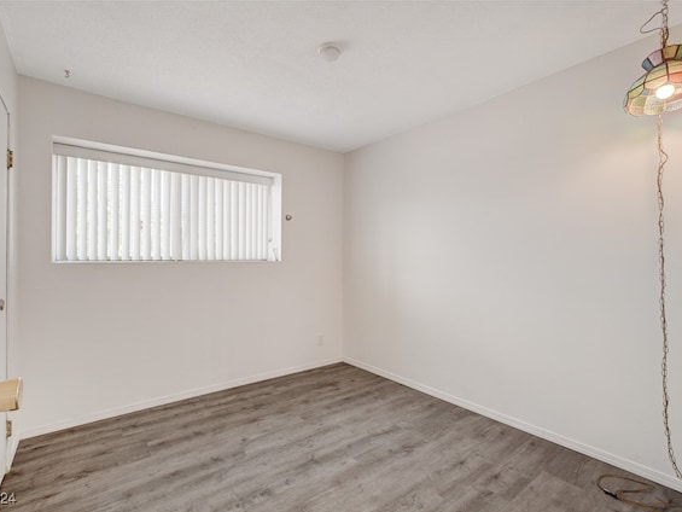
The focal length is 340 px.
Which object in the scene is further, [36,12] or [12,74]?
[12,74]

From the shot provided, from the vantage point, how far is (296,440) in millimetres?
2496

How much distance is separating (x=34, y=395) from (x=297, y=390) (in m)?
2.07

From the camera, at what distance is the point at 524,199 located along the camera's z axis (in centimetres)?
269

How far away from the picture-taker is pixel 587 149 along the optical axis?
7.77 feet

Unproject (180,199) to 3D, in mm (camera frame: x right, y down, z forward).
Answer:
(-1540, -537, 3252)

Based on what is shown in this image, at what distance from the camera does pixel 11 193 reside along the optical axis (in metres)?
2.17

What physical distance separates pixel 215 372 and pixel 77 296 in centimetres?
137

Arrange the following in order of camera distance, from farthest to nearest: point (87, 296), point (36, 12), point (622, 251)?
point (87, 296) > point (622, 251) > point (36, 12)

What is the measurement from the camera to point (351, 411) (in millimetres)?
2985

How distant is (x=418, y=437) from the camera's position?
2.56 metres

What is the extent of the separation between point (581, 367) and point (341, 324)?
8.52 ft

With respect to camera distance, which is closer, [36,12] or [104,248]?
[36,12]

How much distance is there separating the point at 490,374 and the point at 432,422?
0.62m

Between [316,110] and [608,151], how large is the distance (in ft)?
7.29

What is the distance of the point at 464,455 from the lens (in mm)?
2336

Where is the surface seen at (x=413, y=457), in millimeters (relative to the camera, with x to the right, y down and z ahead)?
(482, 1348, 2313)

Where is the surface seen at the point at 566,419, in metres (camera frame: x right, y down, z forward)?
(1.59, 1.15, 2.45)

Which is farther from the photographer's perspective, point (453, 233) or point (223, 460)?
point (453, 233)

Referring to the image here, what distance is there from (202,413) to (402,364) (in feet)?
6.53

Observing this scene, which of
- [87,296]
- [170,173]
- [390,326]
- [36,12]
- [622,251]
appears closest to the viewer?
[36,12]

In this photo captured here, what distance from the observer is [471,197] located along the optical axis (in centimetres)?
303

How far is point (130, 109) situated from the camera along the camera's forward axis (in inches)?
114
